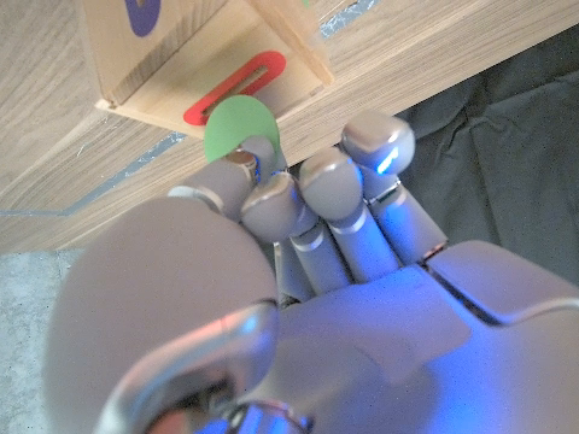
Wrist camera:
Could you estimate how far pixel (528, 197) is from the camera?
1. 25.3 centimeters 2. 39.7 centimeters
2
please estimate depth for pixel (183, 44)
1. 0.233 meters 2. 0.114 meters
2
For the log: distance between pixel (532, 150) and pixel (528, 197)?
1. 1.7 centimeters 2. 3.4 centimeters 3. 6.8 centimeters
3
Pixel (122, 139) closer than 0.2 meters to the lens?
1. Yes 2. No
2
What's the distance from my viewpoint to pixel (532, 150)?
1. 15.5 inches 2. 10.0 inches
1
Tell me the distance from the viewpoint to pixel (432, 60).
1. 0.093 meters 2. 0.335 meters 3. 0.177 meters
2
